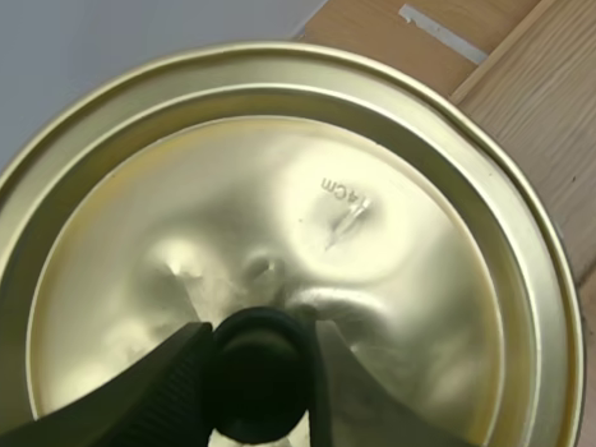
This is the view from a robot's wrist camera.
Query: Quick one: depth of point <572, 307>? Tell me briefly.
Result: Close to 0.130 metres.
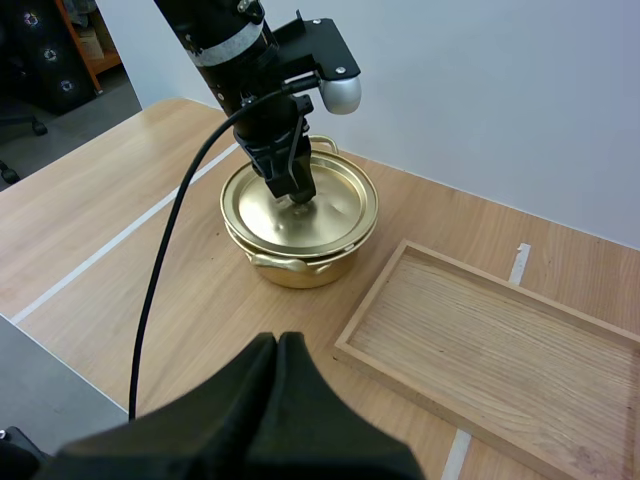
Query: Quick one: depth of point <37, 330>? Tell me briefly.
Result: Close to 0.404 metres.
